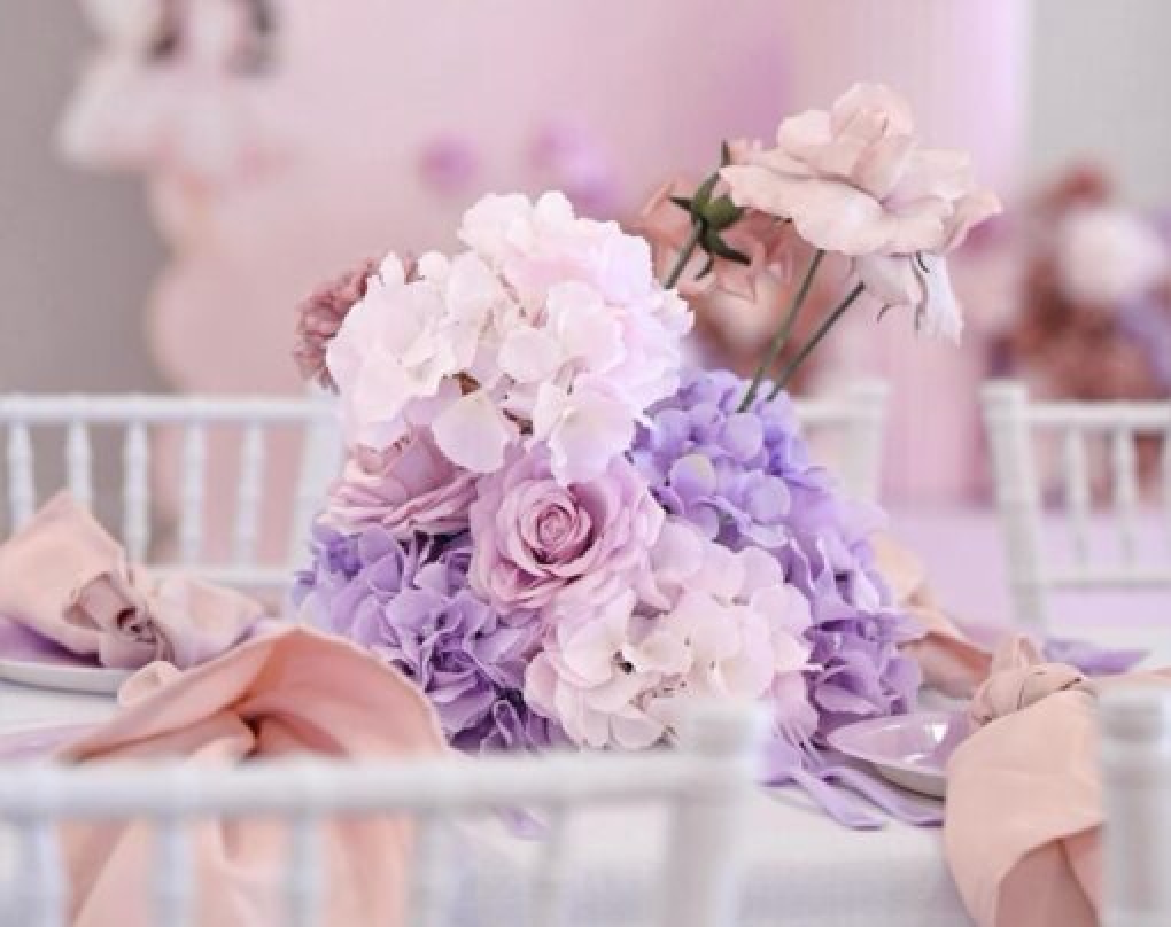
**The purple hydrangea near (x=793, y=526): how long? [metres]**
0.22 metres.

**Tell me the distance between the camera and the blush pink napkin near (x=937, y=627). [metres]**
2.19 metres.

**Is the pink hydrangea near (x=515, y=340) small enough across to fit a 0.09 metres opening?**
No.

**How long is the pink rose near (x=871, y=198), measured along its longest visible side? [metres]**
0.14 metres.

